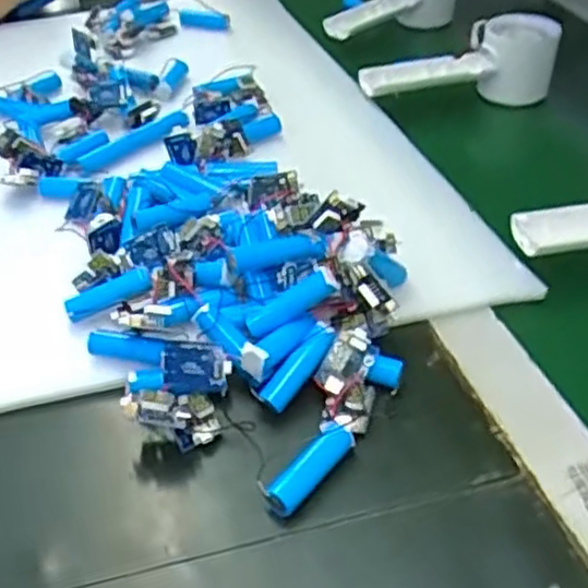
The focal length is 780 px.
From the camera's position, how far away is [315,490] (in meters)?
0.349

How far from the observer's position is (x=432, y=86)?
0.651 m

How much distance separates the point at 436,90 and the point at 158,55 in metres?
0.269

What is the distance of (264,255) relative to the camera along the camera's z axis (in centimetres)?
42.4

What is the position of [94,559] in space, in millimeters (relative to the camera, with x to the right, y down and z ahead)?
(-85, 112, 324)

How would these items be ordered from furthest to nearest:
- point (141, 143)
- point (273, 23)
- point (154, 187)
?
1. point (273, 23)
2. point (141, 143)
3. point (154, 187)

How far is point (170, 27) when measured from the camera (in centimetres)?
76.2

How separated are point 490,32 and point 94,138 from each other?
1.094 ft

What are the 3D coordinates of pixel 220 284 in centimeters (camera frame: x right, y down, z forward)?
(-4.0, -0.5, 42.4)

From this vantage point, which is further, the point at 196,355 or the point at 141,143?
the point at 141,143

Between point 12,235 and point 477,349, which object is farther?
point 12,235

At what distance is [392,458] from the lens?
0.362 m

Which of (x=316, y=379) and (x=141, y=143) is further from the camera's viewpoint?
(x=141, y=143)

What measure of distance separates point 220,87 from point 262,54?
72 millimetres

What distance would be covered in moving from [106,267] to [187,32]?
41.0 cm

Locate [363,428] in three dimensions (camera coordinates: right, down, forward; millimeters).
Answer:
(33, 63, 372)

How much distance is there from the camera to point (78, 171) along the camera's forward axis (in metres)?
0.550

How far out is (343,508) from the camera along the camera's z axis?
0.341 meters

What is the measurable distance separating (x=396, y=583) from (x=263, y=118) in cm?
38.0

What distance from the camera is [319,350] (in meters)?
0.385

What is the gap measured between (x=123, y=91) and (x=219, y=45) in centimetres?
15.4

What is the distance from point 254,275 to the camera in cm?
42.1

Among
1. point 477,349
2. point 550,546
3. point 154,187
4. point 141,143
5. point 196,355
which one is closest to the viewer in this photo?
point 550,546
